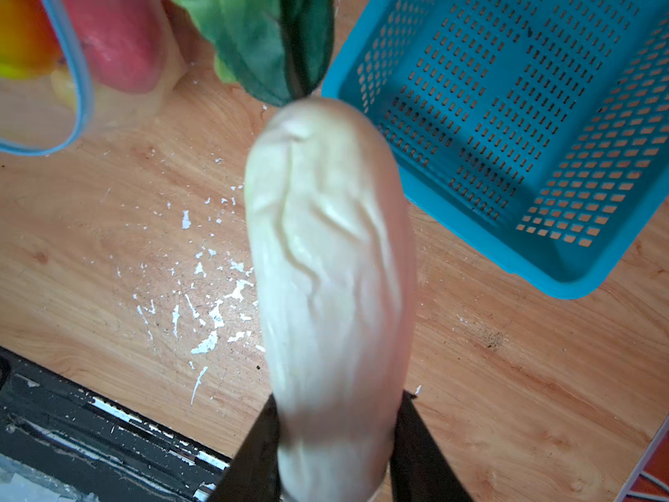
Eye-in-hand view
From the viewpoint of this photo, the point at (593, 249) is 22.9 cm away.
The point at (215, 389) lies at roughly 35.1 cm from the camera.
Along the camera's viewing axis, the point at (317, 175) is 6.5 cm out.
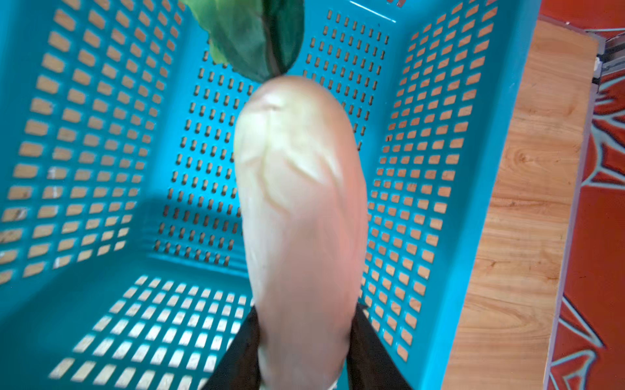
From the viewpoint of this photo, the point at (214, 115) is 20.3 cm away.
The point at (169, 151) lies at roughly 19.9 cm from the camera.
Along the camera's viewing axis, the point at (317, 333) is 7.4 cm out.
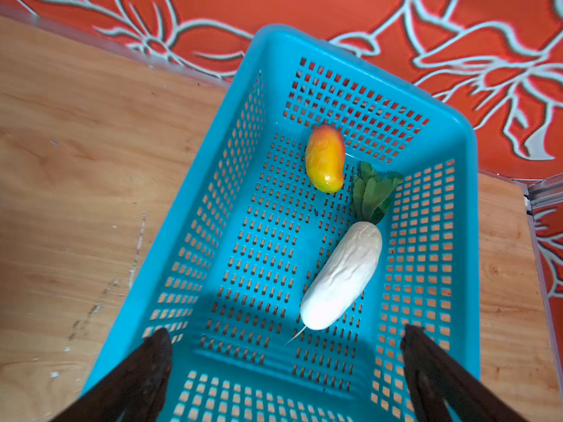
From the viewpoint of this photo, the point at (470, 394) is 6.2 cm away.
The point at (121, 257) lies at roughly 25.2 cm from the camera.
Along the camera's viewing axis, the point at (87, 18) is 30.9 cm out.
